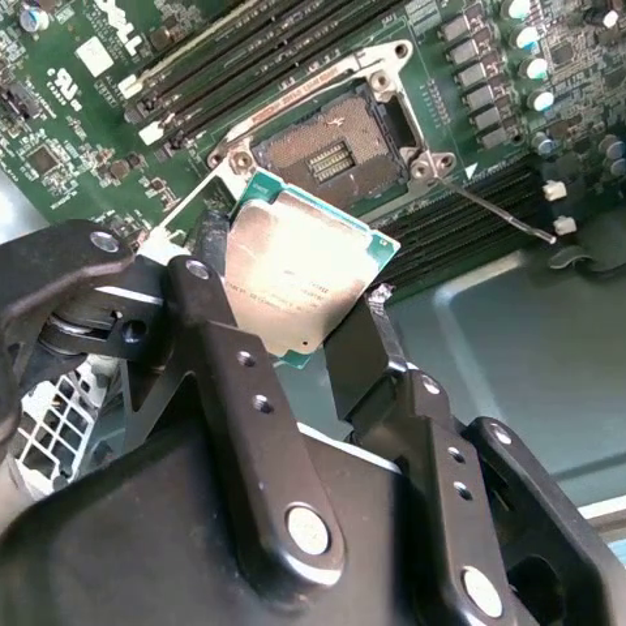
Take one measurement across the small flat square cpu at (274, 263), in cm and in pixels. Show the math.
Physical size ~ 4.1 cm
Edges: (227, 237), (352, 306)
Size in pixels = sqrt((352 - 227)**2 + (306 - 237)**2) = 143 px
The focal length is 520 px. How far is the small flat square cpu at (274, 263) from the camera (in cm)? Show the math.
Distance = focal length * physical size / size in pixels = 520 * 4.1 / 143 = 14.9 cm
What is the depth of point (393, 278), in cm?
28.0
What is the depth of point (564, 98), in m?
0.226
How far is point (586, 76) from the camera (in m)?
0.221
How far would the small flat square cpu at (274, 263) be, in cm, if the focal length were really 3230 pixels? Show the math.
Distance = focal length * physical size / size in pixels = 3230 * 4.1 / 143 = 92.6 cm
